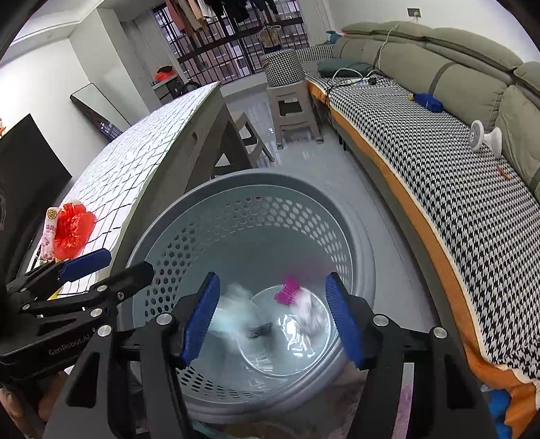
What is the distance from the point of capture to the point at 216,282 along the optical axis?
114mm

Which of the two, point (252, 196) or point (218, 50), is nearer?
point (252, 196)

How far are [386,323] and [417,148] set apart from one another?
727mm

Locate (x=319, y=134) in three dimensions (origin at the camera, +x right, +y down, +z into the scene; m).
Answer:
(0.378, -0.663, 1.535)

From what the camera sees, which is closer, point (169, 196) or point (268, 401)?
point (268, 401)

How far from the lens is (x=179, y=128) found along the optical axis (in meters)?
0.436

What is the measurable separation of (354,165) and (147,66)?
136.44 inches

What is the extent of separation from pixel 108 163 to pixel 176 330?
748 millimetres

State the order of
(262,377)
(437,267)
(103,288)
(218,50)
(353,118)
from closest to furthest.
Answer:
(103,288), (262,377), (437,267), (353,118), (218,50)

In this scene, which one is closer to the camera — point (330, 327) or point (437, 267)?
point (330, 327)

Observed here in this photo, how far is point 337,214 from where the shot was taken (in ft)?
0.606

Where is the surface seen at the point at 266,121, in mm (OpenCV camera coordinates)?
(-40, -1032, 2100)

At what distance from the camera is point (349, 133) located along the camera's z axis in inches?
37.72

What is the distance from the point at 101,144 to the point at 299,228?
2579 mm

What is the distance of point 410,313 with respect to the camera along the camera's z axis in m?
0.616

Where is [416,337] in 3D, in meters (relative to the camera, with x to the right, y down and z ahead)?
(0.058, 0.046, 0.060)

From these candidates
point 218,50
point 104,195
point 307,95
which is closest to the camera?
point 104,195

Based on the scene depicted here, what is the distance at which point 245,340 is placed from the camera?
1.189 feet

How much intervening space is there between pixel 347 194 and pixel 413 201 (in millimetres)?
617

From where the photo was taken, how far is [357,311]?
0.081m

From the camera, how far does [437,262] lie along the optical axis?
17.49 inches

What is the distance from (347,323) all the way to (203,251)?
26.9 centimetres

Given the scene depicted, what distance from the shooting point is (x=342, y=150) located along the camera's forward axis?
4.683 ft
